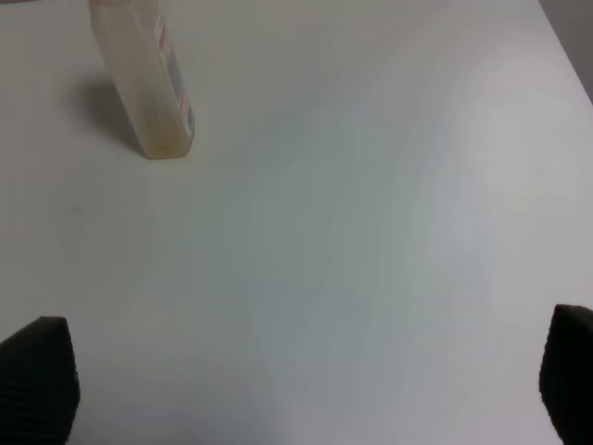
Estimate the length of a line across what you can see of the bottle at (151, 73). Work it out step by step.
Real size ≈ 5.5 cm
Endpoints: (115, 85), (178, 66)
Size in pixels = √((178 - 115)² + (85 - 66)²) = 66 px
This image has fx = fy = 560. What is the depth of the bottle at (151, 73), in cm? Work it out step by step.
Distance = focal length × real size / size in pixels = 560 × 5.5 / 66 = 46.7 cm
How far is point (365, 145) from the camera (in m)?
0.519
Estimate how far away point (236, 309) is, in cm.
42.0
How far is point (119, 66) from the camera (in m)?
0.426
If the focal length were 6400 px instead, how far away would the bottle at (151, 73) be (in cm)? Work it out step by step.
Distance = focal length × real size / size in pixels = 6400 × 5.5 / 66 = 533.3 cm
